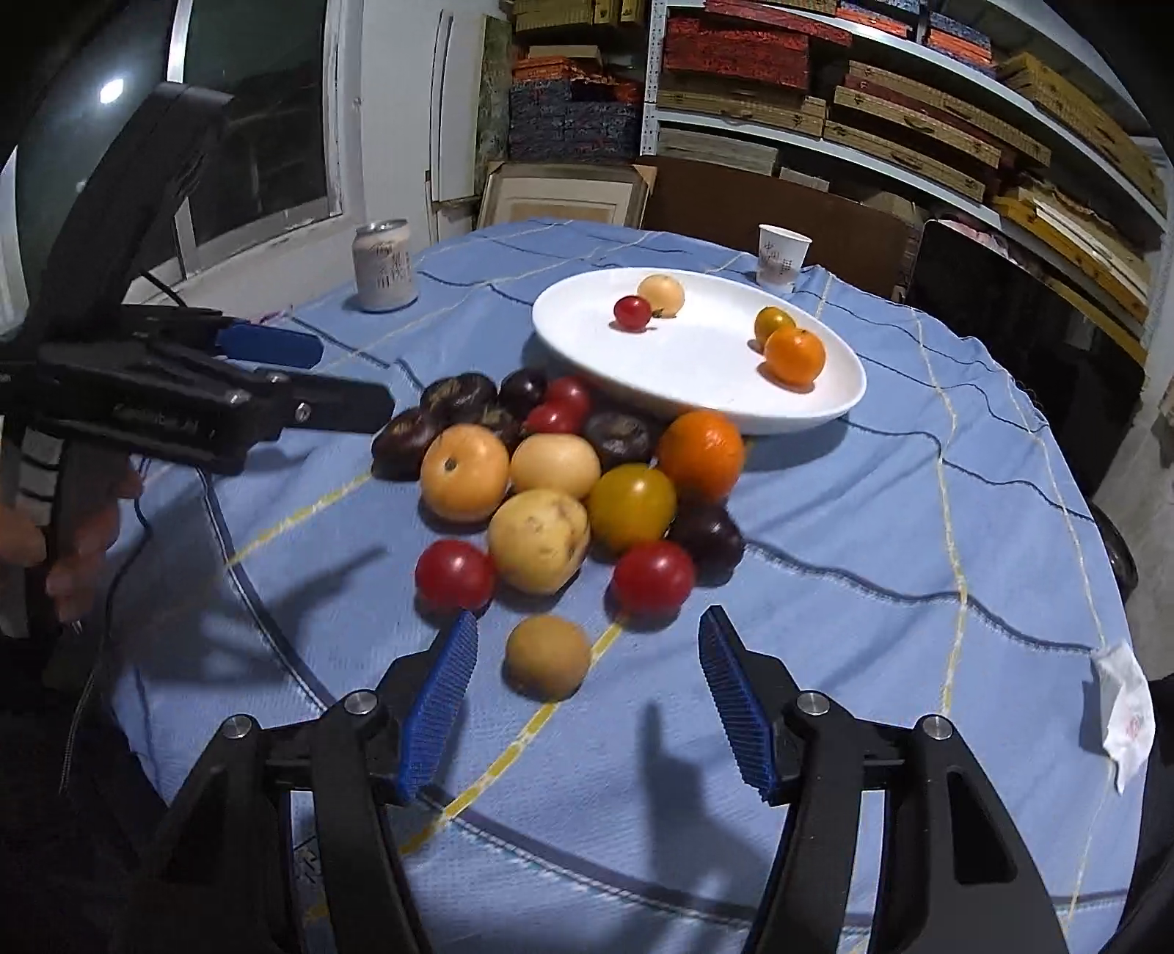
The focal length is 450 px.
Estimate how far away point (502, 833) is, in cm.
10.9
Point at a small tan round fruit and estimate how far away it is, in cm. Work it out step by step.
Position in the image: (467, 461)
Endpoints: (462, 522), (466, 424)
Span in the image = √((466 - 462)² + (522 - 424)²) = 98 px
True span ≈ 4.4 cm
Depth = focal length · true span / span in the image = 450 · 4.4 / 98 = 20.2 cm
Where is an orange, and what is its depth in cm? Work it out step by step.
Position in the image: (698, 452)
Endpoints: (672, 424), (733, 485)
Span in the image = √((733 - 672)² + (485 - 424)²) = 86 px
True span ≈ 4.1 cm
Depth = focal length · true span / span in the image = 450 · 4.1 / 86 = 21.5 cm
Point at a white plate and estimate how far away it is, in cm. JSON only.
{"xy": [695, 359], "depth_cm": 32.5}
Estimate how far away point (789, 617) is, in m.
0.18
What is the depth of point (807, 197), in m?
1.02
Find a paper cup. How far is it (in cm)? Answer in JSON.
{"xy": [780, 246], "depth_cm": 47.6}
